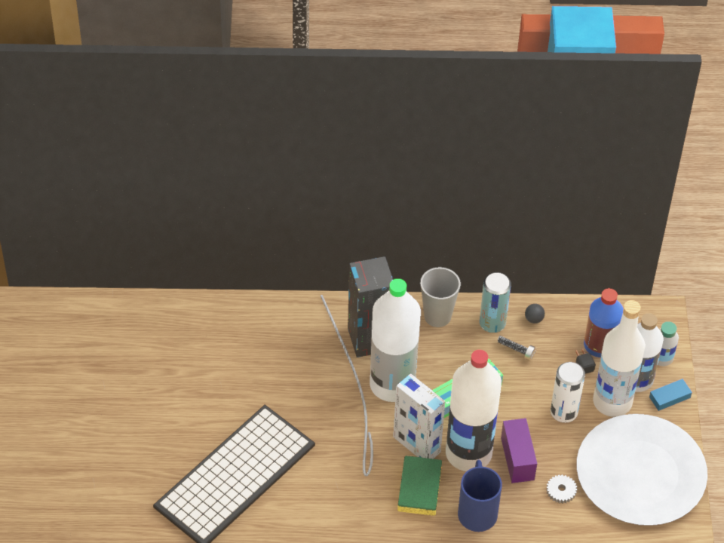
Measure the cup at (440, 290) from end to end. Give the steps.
True size ≈ 11.8 cm
Opposite edges: (440, 268), (440, 326)
Size in the image = 326 − 268 = 58 px
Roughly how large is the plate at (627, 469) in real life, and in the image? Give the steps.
True size ≈ 24.2 cm
Opposite edges: (577, 469), (706, 469)
Size in the image = 706 − 577 = 129 px
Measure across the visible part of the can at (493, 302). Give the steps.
True size ≈ 5.2 cm
Opposite edges: (481, 301), (508, 304)
Size in the image = √((508 − 481)² + (304 − 301)²) = 27 px
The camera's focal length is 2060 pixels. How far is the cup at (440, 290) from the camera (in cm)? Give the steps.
Depth = focal length × true size / size in the image = 2060 × 11.8 / 58 = 419.1 cm
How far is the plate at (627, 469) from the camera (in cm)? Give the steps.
Depth = focal length × true size / size in the image = 2060 × 24.2 / 129 = 386.4 cm
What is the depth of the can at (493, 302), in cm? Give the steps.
Depth = focal length × true size / size in the image = 2060 × 5.2 / 27 = 396.7 cm
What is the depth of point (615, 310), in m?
3.932
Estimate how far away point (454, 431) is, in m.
3.782
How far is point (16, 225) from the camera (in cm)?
443.3
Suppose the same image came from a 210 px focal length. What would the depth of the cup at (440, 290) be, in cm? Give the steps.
Depth = focal length × true size / size in the image = 210 × 11.8 / 58 = 42.7 cm
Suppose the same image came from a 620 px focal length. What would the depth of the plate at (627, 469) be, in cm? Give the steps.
Depth = focal length × true size / size in the image = 620 × 24.2 / 129 = 116.3 cm
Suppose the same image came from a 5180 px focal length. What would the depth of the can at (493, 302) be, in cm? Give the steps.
Depth = focal length × true size / size in the image = 5180 × 5.2 / 27 = 997.6 cm
